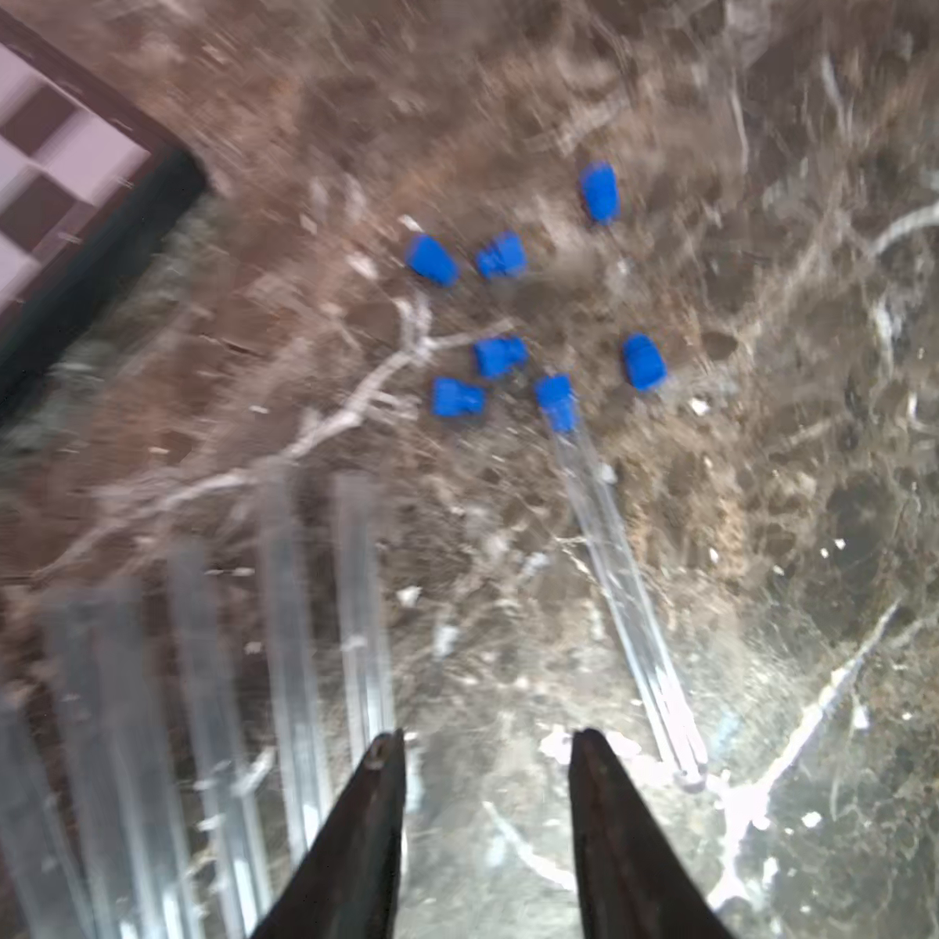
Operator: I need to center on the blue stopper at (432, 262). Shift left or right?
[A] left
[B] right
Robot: A
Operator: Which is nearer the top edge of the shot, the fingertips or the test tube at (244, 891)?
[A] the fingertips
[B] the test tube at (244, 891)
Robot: A
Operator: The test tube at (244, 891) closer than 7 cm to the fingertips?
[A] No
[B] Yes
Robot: A
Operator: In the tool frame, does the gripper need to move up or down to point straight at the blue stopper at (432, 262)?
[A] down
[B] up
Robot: B
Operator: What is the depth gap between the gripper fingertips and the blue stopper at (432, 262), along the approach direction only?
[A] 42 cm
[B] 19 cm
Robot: B
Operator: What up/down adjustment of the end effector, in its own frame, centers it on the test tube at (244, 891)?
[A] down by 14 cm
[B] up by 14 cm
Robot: A
